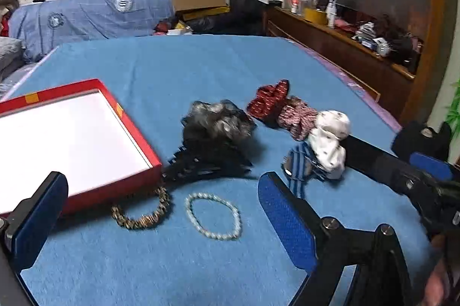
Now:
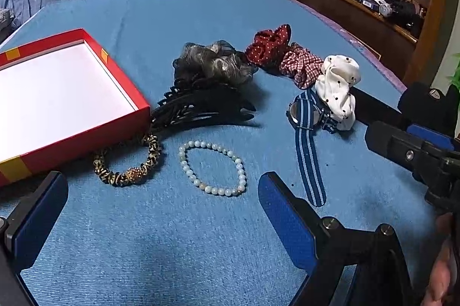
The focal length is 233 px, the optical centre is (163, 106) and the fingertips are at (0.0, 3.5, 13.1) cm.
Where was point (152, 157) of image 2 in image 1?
[162, 207]
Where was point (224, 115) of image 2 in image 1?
[225, 170]
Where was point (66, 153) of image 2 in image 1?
[87, 201]
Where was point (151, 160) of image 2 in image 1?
[161, 210]
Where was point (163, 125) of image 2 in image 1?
[172, 179]
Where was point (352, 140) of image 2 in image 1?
[340, 187]
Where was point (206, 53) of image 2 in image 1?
[211, 116]
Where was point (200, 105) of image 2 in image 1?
[205, 162]
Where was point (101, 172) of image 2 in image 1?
[118, 218]
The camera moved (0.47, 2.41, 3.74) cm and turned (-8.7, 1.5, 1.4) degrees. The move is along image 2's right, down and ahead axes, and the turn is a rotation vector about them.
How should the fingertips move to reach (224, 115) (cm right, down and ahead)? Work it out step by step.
In image 1: (225, 170)
Lens distortion: too large to triangulate
Estimated depth ≈ 23.4 cm
Right of the camera = (x − centre x) × depth / focal length = (224 − 163) × 23.4 / 233 = 6.1 cm
Down from the camera = (y − centre y) × depth / focal length = (115 − 106) × 23.4 / 233 = 0.9 cm
From the fingertips = (right, down, depth) − fingertips = (6.1, 0.9, 23.4) − (0.0, 3.5, 13.1) = (6.1, -2.6, 10.3) cm
Between the fingers? no
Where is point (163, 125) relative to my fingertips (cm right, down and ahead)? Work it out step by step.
In image 1: (172, 179)
Lens distortion: too large to triangulate
Estimated depth ≈ 22.8 cm
Right of the camera = (x − centre x) × depth / focal length = (163 − 163) × 22.8 / 233 = 0.0 cm
Down from the camera = (y − centre y) × depth / focal length = (125 − 106) × 22.8 / 233 = 1.9 cm
From the fingertips = (right, down, depth) − fingertips = (0.0, 1.9, 22.8) − (0.0, 3.5, 13.1) = (0.0, -1.6, 9.7) cm
Between the fingers? no
